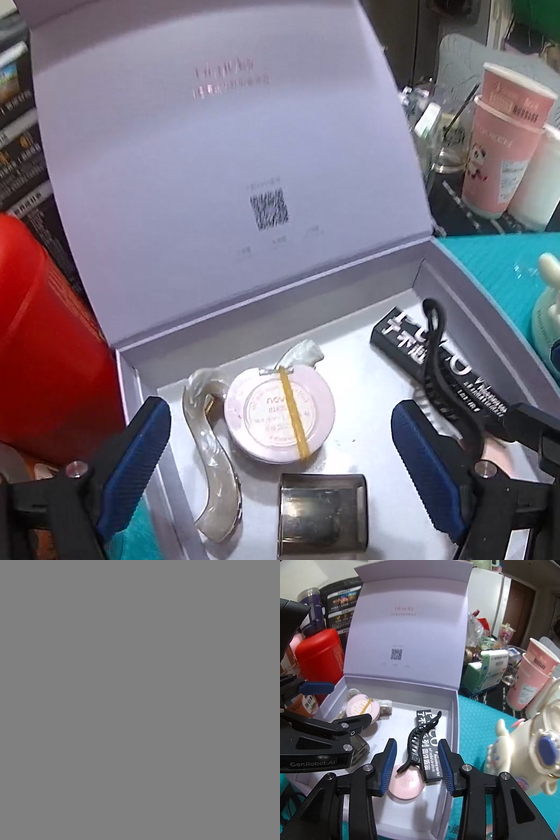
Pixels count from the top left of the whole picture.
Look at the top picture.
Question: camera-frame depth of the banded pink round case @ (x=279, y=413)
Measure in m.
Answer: 0.146 m

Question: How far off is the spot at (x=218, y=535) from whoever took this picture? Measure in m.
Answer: 0.120 m

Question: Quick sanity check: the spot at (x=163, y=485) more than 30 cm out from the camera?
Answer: No

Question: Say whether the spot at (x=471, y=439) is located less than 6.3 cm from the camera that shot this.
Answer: No

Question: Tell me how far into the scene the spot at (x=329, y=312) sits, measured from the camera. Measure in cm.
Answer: 22.3 cm

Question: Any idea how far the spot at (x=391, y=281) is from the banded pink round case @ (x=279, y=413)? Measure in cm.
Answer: 13.1 cm

